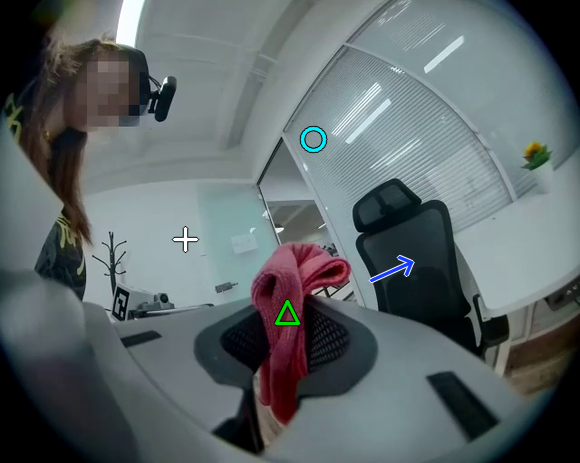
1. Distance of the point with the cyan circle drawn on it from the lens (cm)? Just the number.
107.5
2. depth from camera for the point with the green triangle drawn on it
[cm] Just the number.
8.5
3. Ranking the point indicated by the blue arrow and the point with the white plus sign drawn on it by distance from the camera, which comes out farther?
point with the white plus sign drawn on it
